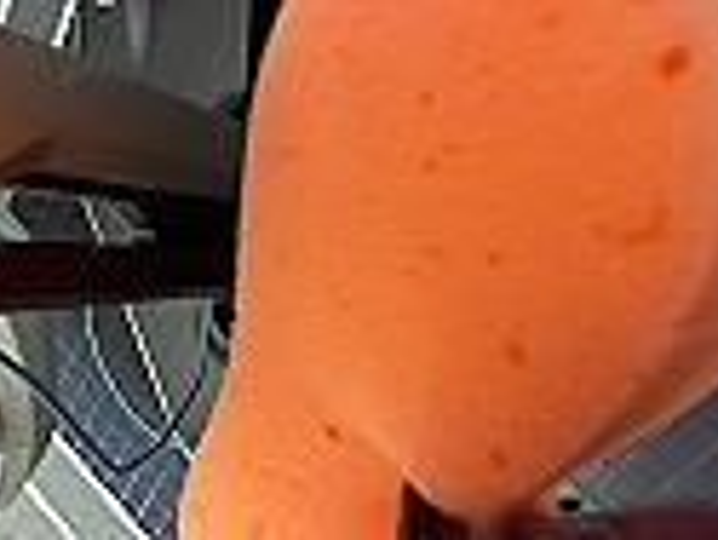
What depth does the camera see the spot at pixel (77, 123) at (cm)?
14.0 cm

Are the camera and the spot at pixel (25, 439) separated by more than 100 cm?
No

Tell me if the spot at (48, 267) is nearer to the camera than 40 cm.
Yes

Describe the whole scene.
A smooth, rounded orange surface with darker spots, looking like skin, fills most of the view. Behind it on the left are a dark bar, grey shapes and thin curved cables, with a tiled surface below. More grey tiles show at the lower right, next to something dark along the bottom edge.

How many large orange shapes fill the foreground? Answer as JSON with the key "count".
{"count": 1}

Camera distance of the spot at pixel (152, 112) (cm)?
16.4 cm

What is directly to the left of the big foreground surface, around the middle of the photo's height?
A dark horizontal bar

